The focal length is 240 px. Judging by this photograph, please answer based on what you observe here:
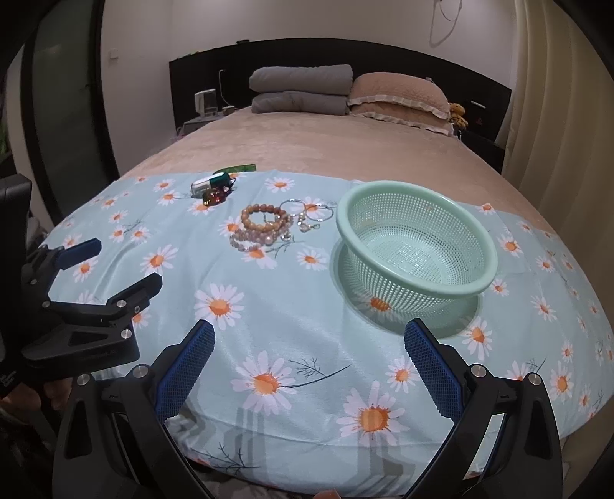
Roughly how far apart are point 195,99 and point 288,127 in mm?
1044

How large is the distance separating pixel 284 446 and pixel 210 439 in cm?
6.6

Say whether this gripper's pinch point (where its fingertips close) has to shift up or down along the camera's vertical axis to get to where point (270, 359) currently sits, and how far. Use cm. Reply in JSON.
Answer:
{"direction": "down", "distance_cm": 6.2}

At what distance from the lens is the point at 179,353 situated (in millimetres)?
78

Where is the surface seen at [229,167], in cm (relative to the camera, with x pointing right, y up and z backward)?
(-17.6, 20.2, -49.7)

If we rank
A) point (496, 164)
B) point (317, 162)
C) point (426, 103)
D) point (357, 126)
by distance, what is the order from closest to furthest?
point (317, 162) < point (357, 126) < point (426, 103) < point (496, 164)

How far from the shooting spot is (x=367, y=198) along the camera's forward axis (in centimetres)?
30.9

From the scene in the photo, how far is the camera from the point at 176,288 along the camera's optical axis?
256 mm

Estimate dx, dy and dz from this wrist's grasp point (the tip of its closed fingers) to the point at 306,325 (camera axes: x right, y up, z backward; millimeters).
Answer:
(0, -34, -104)

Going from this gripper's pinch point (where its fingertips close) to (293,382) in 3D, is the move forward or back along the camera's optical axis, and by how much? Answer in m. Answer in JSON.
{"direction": "forward", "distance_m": 0.064}

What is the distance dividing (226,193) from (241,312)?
0.907 feet

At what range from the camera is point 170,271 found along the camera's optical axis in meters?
0.274

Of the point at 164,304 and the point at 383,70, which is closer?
the point at 164,304

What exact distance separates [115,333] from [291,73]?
150.6 cm

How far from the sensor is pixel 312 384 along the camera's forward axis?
0.629ft

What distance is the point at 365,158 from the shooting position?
1.952 ft

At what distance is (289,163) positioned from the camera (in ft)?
1.759

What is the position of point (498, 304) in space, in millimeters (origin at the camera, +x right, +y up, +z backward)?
(268, -68, -242)

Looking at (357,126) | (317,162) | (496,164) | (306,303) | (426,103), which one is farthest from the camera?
(496,164)

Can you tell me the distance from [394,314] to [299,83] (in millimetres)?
1395

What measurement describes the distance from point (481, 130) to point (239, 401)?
215.2cm

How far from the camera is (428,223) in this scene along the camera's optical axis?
0.332 m

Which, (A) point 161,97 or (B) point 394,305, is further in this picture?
(A) point 161,97

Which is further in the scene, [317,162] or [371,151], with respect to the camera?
[371,151]

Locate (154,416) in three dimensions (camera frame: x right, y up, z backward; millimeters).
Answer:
(-44, -46, -46)

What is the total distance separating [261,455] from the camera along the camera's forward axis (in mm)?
143

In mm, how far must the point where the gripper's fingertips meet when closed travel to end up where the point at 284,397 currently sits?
106
